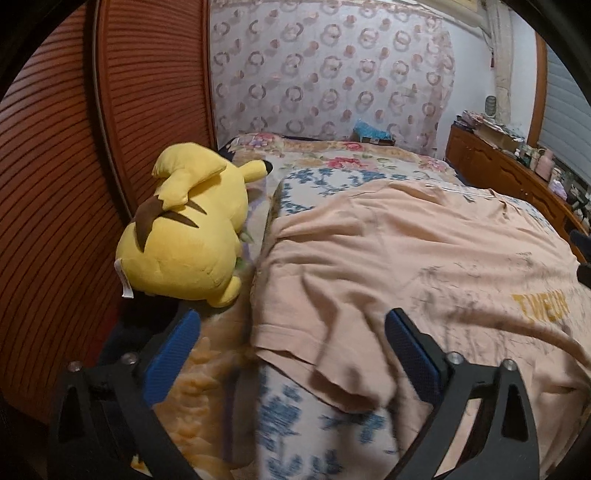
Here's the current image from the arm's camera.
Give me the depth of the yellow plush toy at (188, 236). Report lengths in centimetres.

34.2 centimetres or so.

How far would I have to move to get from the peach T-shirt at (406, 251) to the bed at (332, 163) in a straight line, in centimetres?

About 96.8 centimetres.

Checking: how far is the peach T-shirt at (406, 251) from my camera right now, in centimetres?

Close to 19.9 centimetres.

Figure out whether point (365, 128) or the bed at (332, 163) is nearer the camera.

It looks like the bed at (332, 163) is nearer.

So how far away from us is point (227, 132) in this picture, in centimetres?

Depth: 186.9 centimetres.

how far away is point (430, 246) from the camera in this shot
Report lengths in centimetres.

Looks like 20.5 centimetres.

